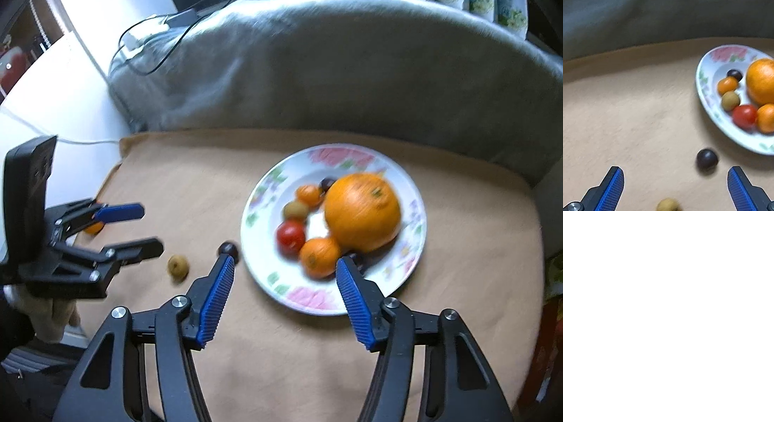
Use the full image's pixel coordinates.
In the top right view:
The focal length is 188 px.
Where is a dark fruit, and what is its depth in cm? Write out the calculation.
Position in the image: (706, 159)
Endpoints: (701, 149), (711, 169)
Size in the image = sqrt((711 - 701)^2 + (169 - 149)^2) = 22 px
Real size ≈ 2.4 cm
Distance = focal length * real size / size in the image = 188 * 2.4 / 22 = 20.5 cm
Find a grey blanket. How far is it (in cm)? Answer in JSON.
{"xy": [618, 3], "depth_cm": 17.6}
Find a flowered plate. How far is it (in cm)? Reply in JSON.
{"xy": [769, 149], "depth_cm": 19.5}
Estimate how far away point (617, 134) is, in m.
0.207
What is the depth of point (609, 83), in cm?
23.7
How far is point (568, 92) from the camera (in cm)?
22.1
